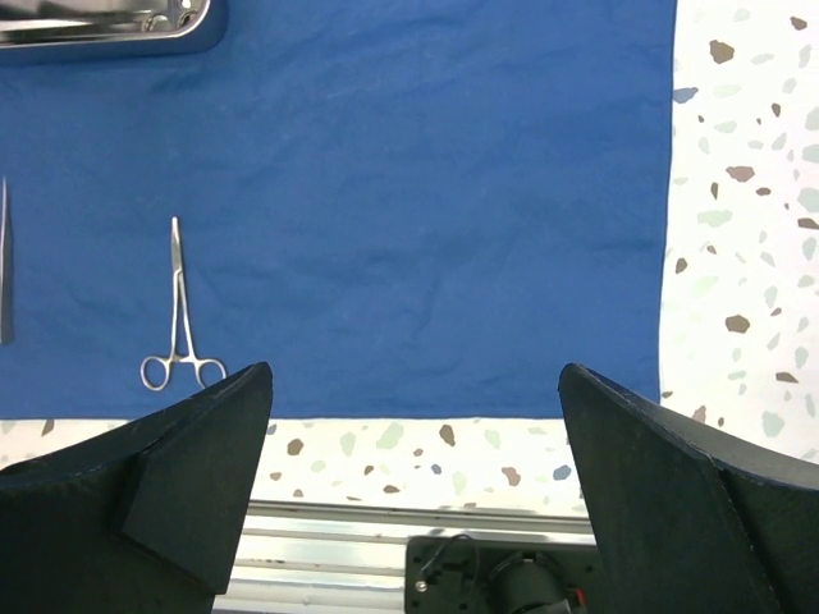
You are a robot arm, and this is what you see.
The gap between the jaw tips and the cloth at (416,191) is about 25.5 cm.
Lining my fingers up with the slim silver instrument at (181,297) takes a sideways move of 18.8 cm left.
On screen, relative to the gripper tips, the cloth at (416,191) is higher.
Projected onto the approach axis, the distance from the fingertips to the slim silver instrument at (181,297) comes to 18.2 cm.
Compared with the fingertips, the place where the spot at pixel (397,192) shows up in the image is higher.
